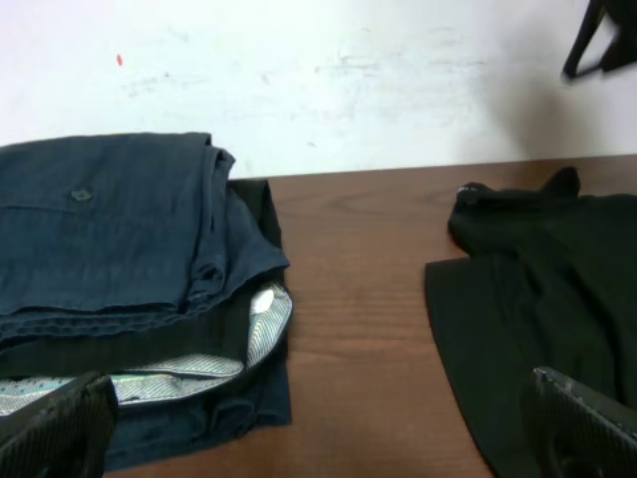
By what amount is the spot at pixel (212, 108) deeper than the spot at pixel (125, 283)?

The spot at pixel (212, 108) is 28cm farther back.

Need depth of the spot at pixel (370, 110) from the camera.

That's 56cm.

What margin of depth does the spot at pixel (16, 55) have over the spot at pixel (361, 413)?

My estimate is 23cm.

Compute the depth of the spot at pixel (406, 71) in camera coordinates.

The camera is 54cm from the spot at pixel (406, 71).

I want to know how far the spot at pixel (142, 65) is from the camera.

Approximately 52cm.

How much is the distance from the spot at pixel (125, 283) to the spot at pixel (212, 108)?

The distance is about 34cm.

